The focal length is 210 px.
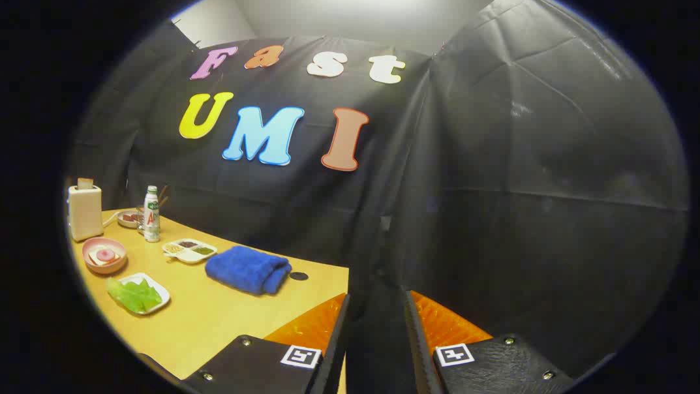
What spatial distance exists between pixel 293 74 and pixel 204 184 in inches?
26.22

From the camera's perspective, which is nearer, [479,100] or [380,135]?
[479,100]

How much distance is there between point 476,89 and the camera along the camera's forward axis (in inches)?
19.59

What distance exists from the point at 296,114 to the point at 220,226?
0.615m

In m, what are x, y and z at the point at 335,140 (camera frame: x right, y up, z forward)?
(-0.058, 0.241, 0.773)

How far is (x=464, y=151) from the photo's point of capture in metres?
0.562

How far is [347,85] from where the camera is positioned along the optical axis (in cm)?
75.3

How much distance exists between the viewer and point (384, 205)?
76.0 centimetres

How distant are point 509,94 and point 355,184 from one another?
634 millimetres

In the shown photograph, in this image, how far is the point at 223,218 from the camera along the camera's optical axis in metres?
0.793

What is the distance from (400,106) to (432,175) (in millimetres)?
309

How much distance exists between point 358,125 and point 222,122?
2.017 feet

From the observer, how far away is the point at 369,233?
0.766m

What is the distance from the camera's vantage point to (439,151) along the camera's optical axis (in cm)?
63.3

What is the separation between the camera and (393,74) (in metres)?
0.683

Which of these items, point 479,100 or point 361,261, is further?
point 361,261

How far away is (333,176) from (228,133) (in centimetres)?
53.1

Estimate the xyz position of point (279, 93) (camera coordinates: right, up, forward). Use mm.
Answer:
(-314, 502, 775)

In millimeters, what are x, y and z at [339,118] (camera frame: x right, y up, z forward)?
(-48, 344, 769)

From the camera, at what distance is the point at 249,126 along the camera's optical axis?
0.786 meters
